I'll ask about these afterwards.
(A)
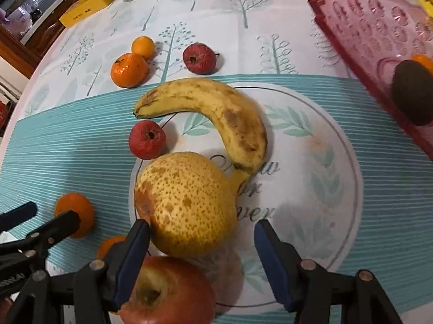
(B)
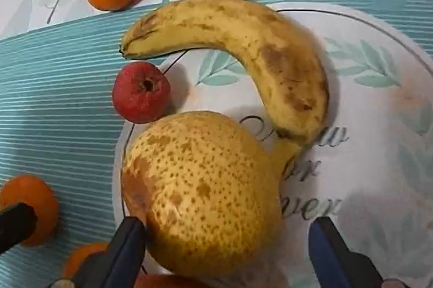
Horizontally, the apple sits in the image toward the left.
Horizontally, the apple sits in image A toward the left.
